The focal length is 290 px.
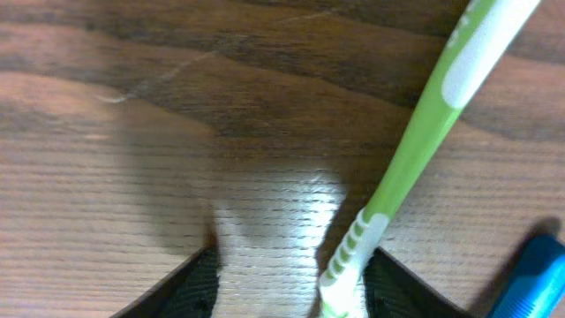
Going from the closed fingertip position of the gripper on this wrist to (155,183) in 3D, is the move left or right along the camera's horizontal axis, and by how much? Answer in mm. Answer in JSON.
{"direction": "left", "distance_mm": 37}

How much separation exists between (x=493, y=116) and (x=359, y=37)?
42mm

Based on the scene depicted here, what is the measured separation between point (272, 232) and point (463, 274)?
69 millimetres

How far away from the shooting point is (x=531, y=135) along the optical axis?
76 mm

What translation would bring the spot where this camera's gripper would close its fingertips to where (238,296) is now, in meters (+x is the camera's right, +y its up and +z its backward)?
(-0.016, -0.016, -0.009)

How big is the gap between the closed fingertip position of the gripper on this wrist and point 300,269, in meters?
0.008

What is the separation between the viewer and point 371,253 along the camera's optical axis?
81 mm

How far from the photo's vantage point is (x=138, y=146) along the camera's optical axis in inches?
3.09

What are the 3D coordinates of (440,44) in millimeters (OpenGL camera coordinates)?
(36, 27, -66)

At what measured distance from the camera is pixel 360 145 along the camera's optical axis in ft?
0.253

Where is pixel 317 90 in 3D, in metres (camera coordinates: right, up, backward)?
(0.008, 0.017, -0.071)

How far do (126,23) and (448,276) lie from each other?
122 millimetres

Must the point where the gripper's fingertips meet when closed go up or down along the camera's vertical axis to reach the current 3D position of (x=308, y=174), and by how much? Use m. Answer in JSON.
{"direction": "up", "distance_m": 0.030}

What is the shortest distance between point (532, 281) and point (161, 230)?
0.387ft

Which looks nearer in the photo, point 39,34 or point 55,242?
point 39,34

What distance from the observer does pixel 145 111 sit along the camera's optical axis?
0.243 ft

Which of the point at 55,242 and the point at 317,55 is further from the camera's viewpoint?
the point at 55,242

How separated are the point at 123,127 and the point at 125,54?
0.019 m

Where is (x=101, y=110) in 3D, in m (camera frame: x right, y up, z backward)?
(-0.048, 0.013, -0.074)

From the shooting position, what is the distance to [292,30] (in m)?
0.065

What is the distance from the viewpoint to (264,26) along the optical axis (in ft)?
0.212

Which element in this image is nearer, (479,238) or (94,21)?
(94,21)

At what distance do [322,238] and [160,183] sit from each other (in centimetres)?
5.3

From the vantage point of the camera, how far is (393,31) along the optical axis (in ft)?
0.213

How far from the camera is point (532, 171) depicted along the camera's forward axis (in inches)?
3.19
